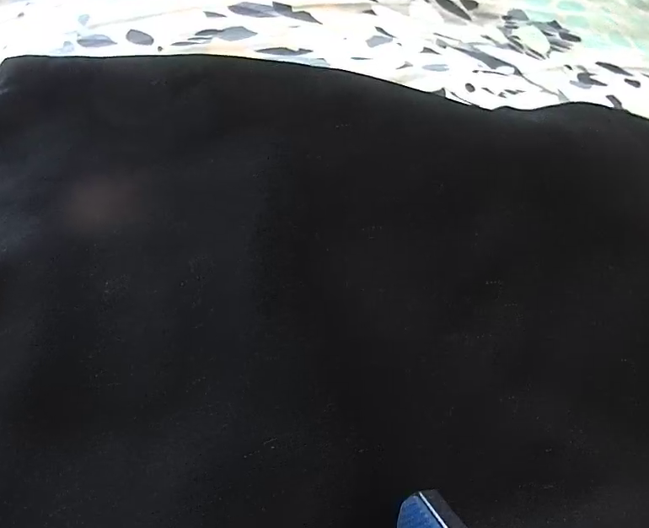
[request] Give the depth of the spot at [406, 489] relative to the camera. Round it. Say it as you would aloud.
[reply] eleven centimetres
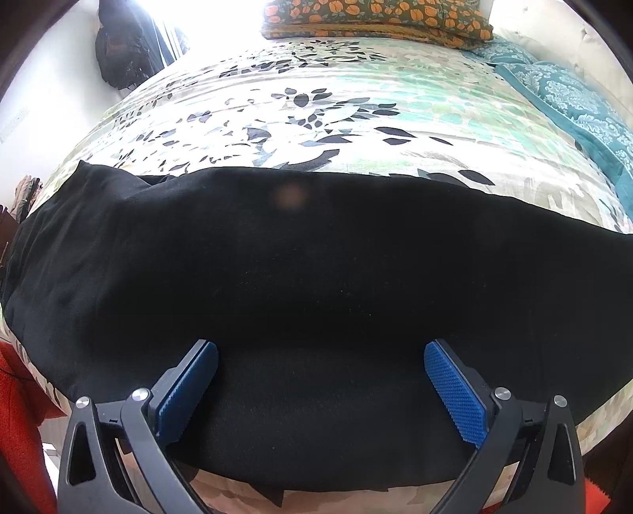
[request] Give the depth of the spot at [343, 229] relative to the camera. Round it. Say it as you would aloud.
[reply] twelve centimetres
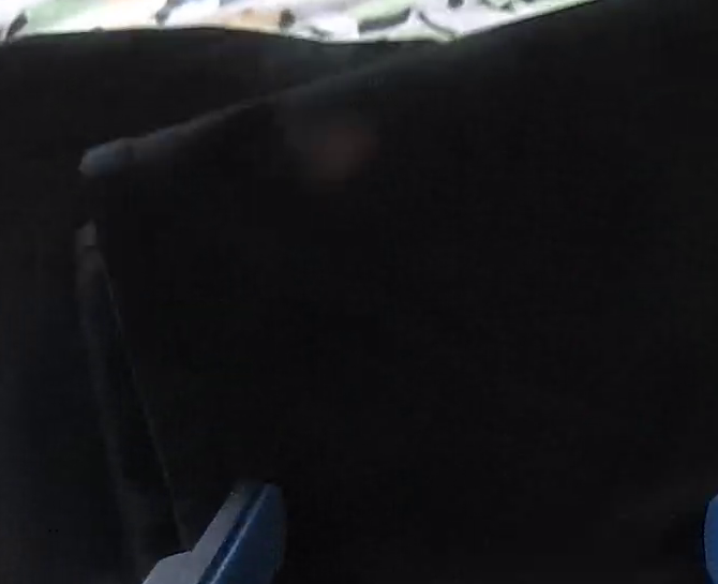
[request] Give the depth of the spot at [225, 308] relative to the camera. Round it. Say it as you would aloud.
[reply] twelve centimetres
